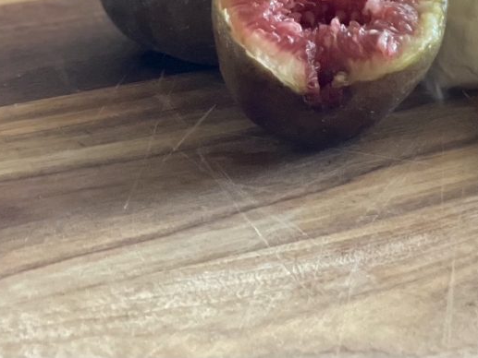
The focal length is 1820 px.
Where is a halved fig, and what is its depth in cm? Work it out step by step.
Position in the image: (323, 31)
Opposite edges: (214, 29), (440, 36)
Span in pixels = sqrt((440 - 214)^2 + (36 - 29)^2) = 226 px
Physical span: about 4.7 cm
Depth = focal length * physical span / span in pixels = 1820 * 4.7 / 226 = 37.8 cm
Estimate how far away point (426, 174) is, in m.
0.374
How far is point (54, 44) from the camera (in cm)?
42.6
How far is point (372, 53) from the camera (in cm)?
37.4
